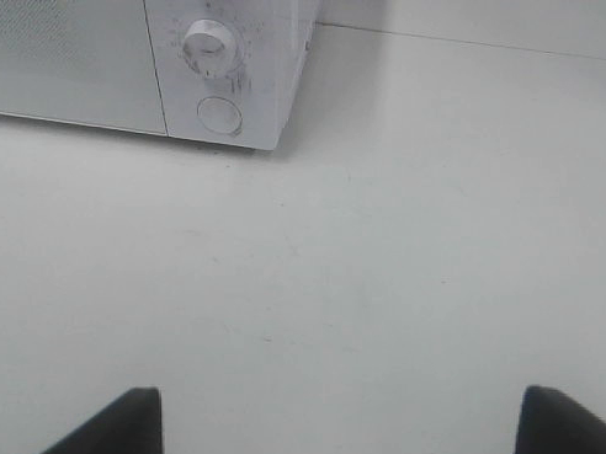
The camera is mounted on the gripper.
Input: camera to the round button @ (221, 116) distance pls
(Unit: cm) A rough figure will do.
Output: 50 cm
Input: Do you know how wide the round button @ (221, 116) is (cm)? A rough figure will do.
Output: 4 cm
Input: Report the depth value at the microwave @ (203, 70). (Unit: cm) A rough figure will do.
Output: 45 cm
